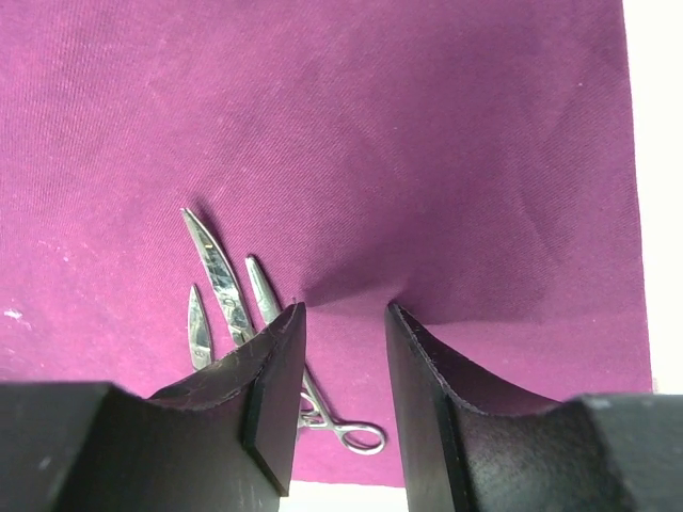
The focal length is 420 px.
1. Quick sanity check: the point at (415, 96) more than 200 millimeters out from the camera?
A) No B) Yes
A
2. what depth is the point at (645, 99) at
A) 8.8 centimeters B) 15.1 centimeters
A
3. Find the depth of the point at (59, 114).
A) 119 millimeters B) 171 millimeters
A
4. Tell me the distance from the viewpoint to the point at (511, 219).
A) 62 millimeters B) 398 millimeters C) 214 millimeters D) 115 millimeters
D
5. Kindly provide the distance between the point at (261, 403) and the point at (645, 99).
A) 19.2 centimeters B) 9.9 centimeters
B
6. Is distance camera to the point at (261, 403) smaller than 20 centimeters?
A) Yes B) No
A
